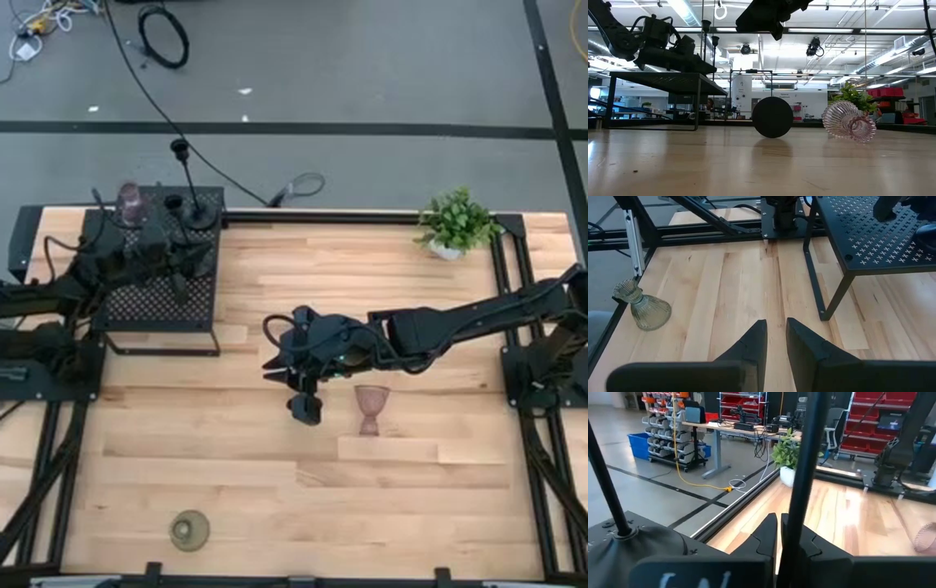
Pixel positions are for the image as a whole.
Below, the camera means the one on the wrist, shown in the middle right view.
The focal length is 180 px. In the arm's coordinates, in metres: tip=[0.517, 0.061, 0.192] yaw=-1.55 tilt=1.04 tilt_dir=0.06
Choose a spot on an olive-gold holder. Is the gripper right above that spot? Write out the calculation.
Olive-gold holder: pixel (643, 307)
Spot straight below the gripper: (776, 389)
Offset right in the image: about -0.231 m
Offset up in the image: about 0.124 m
Image right, in the arm's axes = (cos(yaw), sin(yaw)) = (cos(-1.55), sin(-1.55)) = (0.021, -1.000)
Image up, in the arm's axes = (-sin(yaw), cos(yaw)) = (1.000, 0.021)
Move = offset right * image right + offset up * image up = -0.231 * (0.021, -1.000) + 0.124 * (1.000, 0.021) = (0.119, 0.234) m
Goal = tip + move = (0.517, 0.061) + (0.119, 0.234) = (0.636, 0.295) m
Length of the move = sqrt(0.119^2 + 0.234^2) = 0.263 m
Lined up (within 0.02 m)? 0.263 >= 0.02, so no
